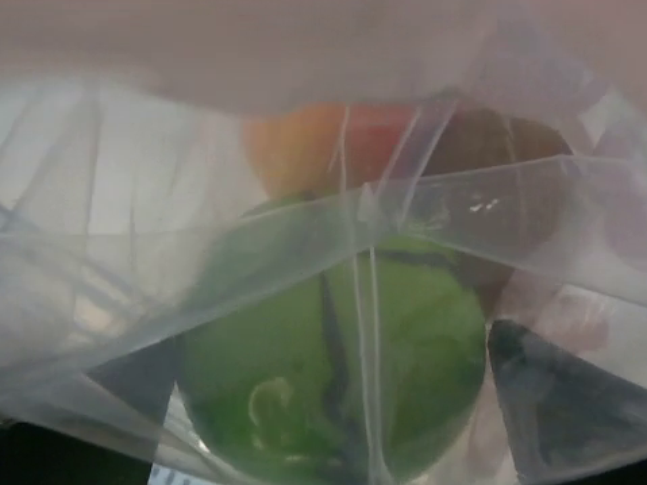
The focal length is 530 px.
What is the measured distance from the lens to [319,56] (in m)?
0.253

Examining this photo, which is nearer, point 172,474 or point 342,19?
point 342,19

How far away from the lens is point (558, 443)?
0.102 m

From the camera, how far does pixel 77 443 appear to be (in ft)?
0.307

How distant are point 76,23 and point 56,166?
7.6cm

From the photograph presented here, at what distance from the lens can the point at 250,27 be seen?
250 mm

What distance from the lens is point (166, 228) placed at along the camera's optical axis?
282 millimetres

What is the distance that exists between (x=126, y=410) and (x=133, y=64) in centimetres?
20.6

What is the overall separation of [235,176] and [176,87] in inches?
2.15

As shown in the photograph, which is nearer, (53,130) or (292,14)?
(292,14)

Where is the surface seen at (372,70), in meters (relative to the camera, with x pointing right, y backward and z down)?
(0.023, -0.250, -0.081)

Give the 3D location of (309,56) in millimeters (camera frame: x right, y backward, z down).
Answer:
(-6, -254, -88)

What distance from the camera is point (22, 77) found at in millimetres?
283

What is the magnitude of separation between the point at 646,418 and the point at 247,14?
22.9cm

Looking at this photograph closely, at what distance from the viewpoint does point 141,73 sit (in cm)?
27.2

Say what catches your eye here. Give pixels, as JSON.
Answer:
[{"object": "bag", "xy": [118, 268]}, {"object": "peach-orange fruit", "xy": [299, 146]}]

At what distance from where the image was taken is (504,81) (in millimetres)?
237
